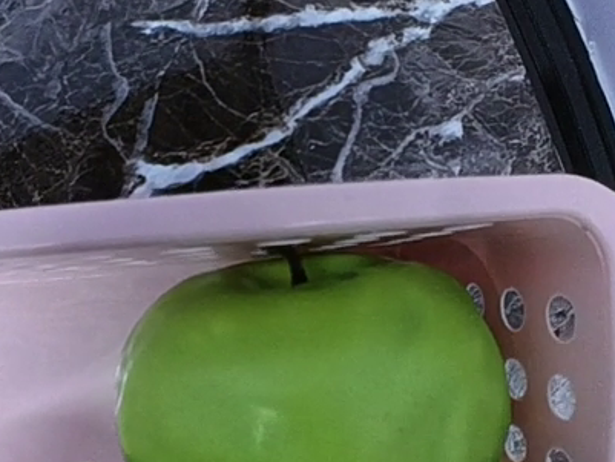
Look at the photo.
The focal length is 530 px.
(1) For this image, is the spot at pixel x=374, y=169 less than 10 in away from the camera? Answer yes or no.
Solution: yes
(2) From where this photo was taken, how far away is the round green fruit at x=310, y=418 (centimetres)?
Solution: 6.7 cm
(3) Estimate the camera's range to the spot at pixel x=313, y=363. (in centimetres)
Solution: 7.0 cm
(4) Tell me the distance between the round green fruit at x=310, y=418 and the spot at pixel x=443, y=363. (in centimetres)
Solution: 2.1 cm
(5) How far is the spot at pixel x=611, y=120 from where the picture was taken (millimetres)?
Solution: 215 mm
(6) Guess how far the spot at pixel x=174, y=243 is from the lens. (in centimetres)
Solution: 6.4 cm
